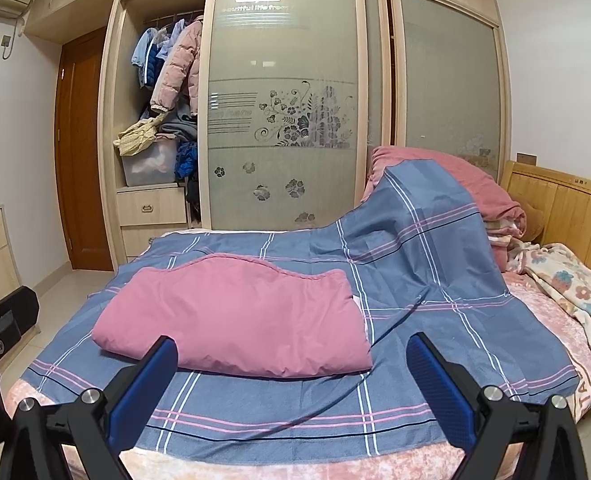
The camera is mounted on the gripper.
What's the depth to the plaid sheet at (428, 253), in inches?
~32.6 inches
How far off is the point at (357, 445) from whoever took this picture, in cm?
~31.4 centimetres
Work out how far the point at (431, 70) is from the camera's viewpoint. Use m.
~1.182 metres
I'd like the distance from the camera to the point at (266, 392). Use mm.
~403 millimetres
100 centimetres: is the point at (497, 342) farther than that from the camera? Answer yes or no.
No
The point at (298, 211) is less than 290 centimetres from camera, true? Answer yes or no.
Yes
